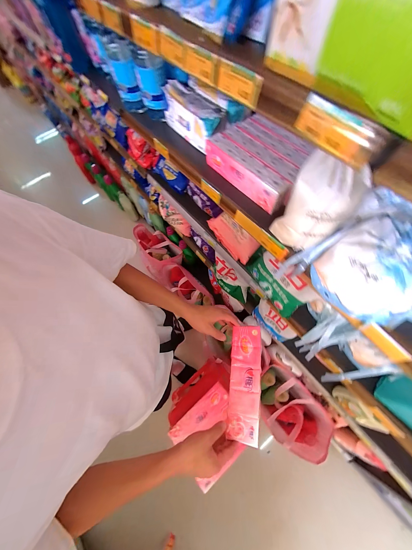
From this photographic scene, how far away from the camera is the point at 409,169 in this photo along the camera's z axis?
211mm

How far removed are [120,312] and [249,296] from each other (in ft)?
2.441

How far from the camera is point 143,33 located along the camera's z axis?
1.246 feet

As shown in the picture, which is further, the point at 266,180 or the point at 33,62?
the point at 33,62

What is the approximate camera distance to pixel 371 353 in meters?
0.544

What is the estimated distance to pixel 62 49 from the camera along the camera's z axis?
753mm

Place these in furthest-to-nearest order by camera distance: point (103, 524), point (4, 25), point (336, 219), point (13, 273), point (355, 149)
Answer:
point (4, 25) → point (103, 524) → point (336, 219) → point (355, 149) → point (13, 273)

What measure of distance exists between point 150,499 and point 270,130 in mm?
1882

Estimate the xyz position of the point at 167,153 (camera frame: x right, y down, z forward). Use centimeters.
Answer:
(-12.6, -40.0, 63.5)

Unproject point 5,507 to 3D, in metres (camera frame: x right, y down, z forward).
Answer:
(-0.171, 0.198, 0.165)

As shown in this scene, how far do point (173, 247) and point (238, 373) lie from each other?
103.7cm

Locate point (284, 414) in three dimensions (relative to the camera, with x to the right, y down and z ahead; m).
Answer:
(0.417, 0.733, 1.017)

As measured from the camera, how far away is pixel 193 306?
0.493m

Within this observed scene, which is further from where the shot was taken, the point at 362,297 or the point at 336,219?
the point at 336,219

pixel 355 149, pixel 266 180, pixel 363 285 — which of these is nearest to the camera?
pixel 355 149

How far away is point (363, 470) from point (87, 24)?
216.2 centimetres

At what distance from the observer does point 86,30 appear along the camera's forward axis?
0.629 m

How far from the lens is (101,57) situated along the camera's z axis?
0.685 meters

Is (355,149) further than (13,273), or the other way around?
(355,149)

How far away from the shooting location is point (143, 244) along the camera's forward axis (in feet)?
4.276

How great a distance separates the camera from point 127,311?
0.355 m

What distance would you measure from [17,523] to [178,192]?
38.67 inches

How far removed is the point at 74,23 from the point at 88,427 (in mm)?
1153
